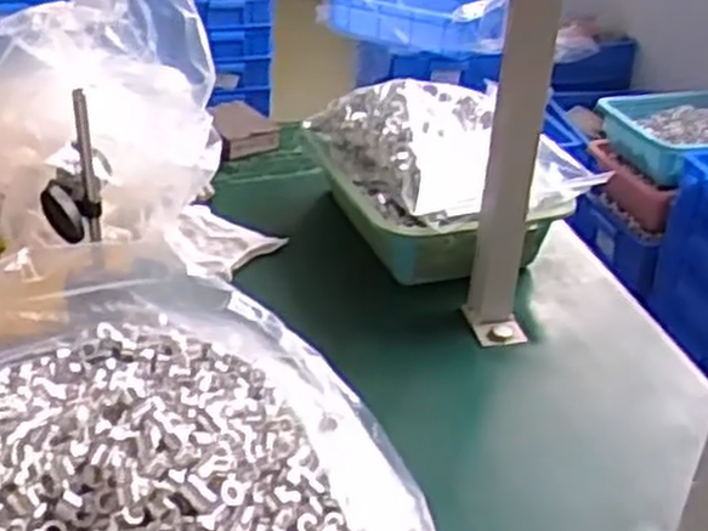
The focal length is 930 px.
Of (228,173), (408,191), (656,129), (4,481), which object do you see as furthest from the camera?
(656,129)

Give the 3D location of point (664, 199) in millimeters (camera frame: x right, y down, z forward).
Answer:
(540, -114, 1609)

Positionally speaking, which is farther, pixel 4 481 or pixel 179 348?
pixel 179 348

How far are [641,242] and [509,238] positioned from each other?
3.383 ft

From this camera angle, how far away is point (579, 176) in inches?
31.42

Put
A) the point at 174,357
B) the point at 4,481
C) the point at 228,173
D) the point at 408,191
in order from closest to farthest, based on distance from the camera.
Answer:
the point at 4,481
the point at 174,357
the point at 408,191
the point at 228,173

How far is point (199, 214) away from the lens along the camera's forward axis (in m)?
0.890

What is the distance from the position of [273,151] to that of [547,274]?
0.352 m

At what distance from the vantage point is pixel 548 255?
87.0 centimetres

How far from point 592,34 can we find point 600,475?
5.996 feet

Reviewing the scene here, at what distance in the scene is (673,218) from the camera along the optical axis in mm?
1599

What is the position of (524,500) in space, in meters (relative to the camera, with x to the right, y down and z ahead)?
(0.118, 0.163, 0.647)

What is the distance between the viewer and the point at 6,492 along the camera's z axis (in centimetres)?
42.8

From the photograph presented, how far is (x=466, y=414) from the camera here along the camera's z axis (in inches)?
28.26

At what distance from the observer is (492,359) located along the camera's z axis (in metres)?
0.757

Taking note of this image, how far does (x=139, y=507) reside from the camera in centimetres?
43.8

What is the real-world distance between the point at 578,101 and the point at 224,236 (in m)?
1.435

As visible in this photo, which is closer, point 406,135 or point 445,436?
point 445,436

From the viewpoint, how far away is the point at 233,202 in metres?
0.984

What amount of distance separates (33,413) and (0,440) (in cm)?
3.0

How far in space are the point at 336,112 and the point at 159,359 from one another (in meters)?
0.380

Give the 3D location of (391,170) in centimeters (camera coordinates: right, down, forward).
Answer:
(3.3, -8.4, 82.1)

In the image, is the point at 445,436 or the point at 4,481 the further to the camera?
the point at 445,436
